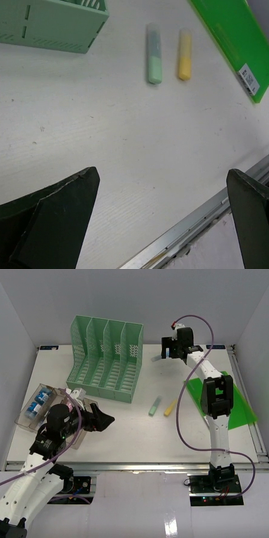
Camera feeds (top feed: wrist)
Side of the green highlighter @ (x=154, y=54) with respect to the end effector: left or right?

Left.

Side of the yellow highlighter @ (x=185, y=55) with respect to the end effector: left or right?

Right.

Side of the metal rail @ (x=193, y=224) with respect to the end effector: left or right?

Right.

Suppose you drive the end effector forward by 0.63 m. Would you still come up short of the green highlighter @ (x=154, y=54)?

No.

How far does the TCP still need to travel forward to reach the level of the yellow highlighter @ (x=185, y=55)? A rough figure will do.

Approximately 0.34 m.

